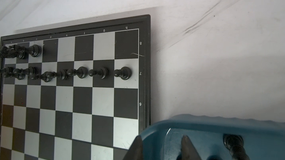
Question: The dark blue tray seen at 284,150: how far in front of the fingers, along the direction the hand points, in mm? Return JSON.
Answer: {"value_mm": 21}

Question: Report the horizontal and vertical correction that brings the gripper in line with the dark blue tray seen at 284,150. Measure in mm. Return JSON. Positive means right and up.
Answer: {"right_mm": 125, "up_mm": -42}

